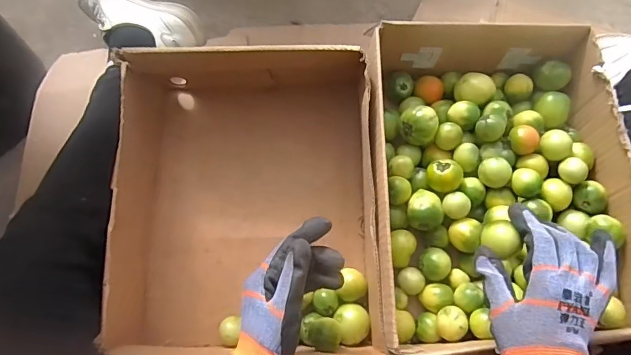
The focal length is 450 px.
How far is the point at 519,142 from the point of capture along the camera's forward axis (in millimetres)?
513

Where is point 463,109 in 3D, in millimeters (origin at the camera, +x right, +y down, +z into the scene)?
(178, -82, 526)

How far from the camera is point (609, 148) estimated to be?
1.594 feet

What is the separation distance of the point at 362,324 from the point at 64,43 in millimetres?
682

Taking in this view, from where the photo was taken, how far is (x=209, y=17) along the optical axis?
2.502ft

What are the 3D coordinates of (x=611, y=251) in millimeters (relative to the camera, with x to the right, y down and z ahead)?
(251, 63, 371)

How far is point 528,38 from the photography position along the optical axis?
55.1cm

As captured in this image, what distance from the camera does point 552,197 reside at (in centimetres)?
49.4

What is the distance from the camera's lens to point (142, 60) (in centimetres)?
50.1

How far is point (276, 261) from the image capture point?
406 mm

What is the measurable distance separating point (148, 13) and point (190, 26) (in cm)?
6.3

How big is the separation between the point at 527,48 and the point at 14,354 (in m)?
0.627

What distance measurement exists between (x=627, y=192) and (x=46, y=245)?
57.9cm

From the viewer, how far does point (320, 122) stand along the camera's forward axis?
598mm

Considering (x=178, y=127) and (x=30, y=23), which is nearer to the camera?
(x=178, y=127)

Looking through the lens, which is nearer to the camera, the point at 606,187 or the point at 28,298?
the point at 28,298

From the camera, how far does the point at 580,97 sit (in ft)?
1.770

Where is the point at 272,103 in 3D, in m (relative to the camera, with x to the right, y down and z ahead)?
(-0.057, -0.100, 0.604)

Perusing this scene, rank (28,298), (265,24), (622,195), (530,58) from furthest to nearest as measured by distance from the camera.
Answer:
(265,24) > (530,58) > (622,195) > (28,298)

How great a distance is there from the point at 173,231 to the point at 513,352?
38.8cm

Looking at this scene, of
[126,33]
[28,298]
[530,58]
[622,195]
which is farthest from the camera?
[126,33]

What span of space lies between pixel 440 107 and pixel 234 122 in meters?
0.269

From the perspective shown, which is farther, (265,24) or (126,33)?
(265,24)
